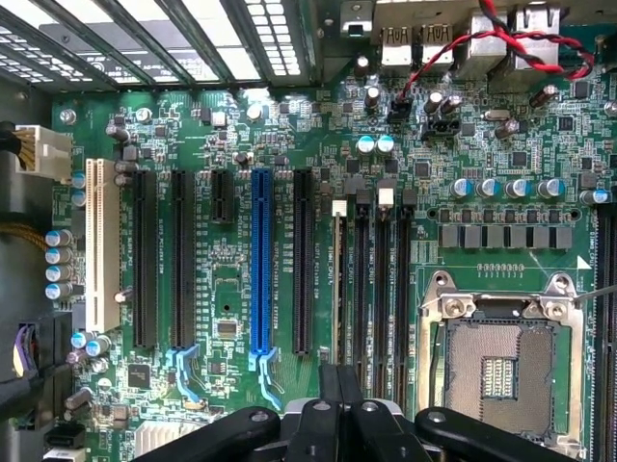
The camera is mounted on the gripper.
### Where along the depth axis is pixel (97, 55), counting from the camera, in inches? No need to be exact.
About 6 in

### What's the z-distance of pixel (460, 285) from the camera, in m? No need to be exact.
About 0.18 m

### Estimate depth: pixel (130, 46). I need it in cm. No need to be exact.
About 15 cm

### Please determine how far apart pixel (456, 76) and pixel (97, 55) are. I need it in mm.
About 163 mm

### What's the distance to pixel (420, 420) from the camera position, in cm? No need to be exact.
About 9 cm

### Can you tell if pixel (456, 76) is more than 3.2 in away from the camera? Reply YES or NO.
YES

